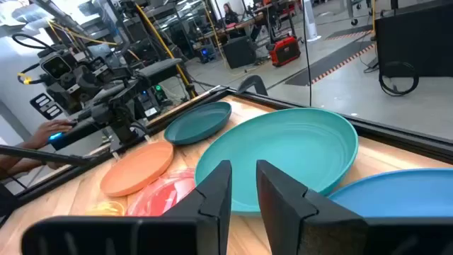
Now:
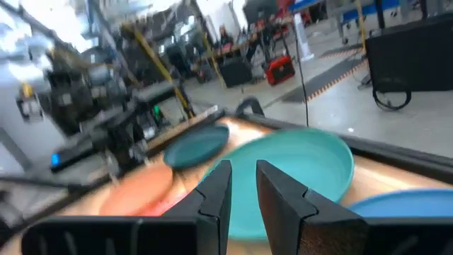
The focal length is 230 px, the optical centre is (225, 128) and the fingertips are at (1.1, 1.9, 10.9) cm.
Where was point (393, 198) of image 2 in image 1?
[393, 177]
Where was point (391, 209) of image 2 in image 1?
[390, 188]
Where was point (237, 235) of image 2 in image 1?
[237, 209]
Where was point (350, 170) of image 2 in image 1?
[354, 150]
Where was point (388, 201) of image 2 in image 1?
[388, 180]
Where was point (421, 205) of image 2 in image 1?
[420, 184]
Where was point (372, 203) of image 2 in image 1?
[372, 182]
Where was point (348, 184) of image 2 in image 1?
[351, 163]
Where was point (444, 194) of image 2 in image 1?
[445, 173]
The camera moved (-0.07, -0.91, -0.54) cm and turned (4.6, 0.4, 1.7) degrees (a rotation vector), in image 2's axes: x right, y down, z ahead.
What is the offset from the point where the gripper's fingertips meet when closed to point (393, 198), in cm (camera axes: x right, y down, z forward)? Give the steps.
Match in image 1: (393, 177)
Lens distortion: small
Without the rotation = (393, 177) rotated by (-4.6, -0.4, -1.7) degrees = (396, 191)
Parallax in y = 191 - 198 = -7 px, too small to triangulate
Depth by eye ≈ 24.8 cm
Right of the camera ≈ 18.4 cm
Down from the camera ≈ 7.6 cm
Offset = (right, down, depth) - fingertips = (18.4, 7.6, 24.8) - (1.1, 1.9, 10.9) = (17.3, 5.7, 13.9) cm
Between the fingers? no
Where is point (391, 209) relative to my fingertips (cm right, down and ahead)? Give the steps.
Match in image 1: (390, 188)
Lens distortion: small
Without the rotation = (390, 188) rotated by (-4.6, -0.4, -1.7) degrees = (393, 203)
Parallax in y = 203 - 209 = -6 px, too small to triangulate
Depth by eye ≈ 24.2 cm
Right of the camera ≈ 17.7 cm
Down from the camera ≈ 8.6 cm
Offset = (right, down, depth) - fingertips = (17.7, 8.6, 24.2) - (1.1, 1.9, 10.9) = (16.6, 6.7, 13.3) cm
Between the fingers? no
